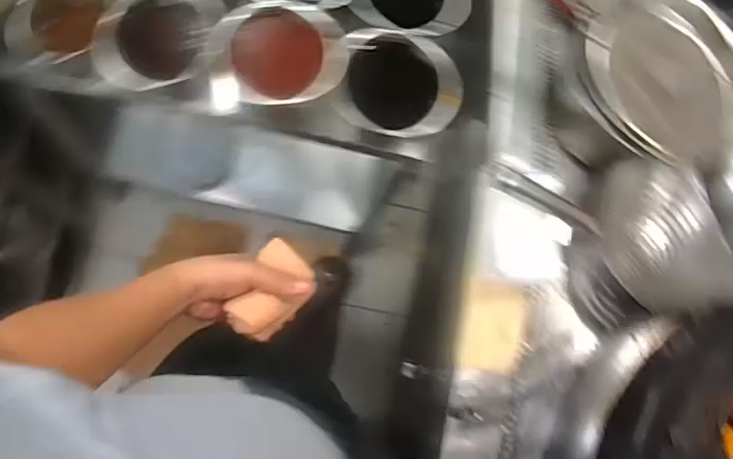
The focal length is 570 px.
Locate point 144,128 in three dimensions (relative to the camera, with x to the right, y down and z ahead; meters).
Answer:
(-0.426, -0.197, 1.018)

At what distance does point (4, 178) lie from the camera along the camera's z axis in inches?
38.18

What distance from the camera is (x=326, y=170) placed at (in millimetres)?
1289

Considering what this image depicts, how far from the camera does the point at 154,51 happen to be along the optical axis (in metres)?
0.689

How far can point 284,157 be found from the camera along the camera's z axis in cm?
117.8

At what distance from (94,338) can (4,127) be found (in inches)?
27.35

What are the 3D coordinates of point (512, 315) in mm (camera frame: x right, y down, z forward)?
(200, 116, 748)

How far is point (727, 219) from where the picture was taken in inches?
34.71

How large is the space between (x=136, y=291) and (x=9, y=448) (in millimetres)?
351

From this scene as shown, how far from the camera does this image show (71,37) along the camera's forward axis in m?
0.680

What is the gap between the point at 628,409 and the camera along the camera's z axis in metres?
0.704

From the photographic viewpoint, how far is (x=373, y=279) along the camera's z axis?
155.7cm

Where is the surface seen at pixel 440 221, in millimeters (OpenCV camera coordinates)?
(159, -18, 1203)

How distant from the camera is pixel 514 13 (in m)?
0.903
